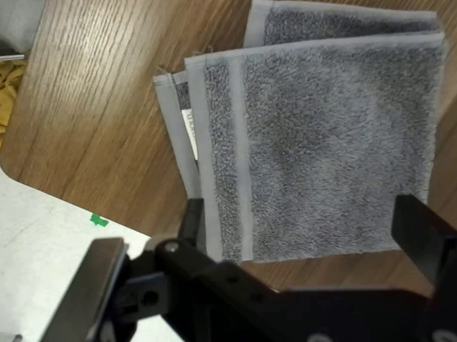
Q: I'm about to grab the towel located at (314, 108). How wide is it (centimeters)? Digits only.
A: 16.6
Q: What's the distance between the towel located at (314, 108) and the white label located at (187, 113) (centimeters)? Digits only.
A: 9.2
